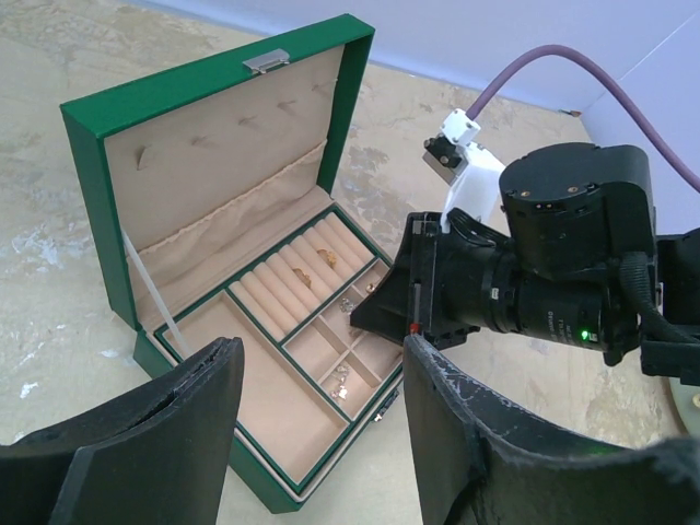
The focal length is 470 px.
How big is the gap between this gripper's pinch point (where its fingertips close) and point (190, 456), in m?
0.060

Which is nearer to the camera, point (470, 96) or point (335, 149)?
point (335, 149)

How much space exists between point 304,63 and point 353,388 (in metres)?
0.260

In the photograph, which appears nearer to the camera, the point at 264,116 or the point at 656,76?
the point at 264,116

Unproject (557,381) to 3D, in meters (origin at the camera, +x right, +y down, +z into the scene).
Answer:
(0.253, 0.145, 0.572)

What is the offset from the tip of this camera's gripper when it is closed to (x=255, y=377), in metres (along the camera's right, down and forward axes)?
(-0.066, 0.065, 0.223)

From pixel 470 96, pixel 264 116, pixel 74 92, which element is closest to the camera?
pixel 264 116

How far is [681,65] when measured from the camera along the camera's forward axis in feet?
2.649

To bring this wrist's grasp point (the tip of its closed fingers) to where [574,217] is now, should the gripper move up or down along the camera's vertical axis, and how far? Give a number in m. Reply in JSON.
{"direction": "up", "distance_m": 0.048}

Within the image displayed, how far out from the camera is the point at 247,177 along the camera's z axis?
363 millimetres

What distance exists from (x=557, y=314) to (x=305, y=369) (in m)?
0.207

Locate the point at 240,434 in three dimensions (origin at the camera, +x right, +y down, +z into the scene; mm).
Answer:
(-77, 120, 326)

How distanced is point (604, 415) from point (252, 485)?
0.449m

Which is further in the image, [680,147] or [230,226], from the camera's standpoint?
[680,147]

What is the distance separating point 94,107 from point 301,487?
0.271m

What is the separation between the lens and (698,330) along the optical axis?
22.6cm

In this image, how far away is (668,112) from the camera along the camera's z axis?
82.1cm

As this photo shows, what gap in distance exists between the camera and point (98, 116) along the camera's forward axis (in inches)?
8.47

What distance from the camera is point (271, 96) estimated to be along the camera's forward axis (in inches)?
12.91

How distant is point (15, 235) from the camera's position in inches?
15.11

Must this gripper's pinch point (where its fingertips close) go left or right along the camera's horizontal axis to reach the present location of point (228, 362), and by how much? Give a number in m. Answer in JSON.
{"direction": "left", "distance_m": 0.024}

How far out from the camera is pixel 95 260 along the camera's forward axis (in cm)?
40.3

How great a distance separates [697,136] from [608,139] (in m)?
0.156

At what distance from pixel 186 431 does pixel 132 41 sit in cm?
57.5

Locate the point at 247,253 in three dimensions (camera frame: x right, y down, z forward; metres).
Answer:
(-0.088, -0.008, 0.403)

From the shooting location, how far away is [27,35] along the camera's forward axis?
0.480 meters

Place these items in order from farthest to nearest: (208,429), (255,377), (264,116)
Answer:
(255,377) > (264,116) > (208,429)
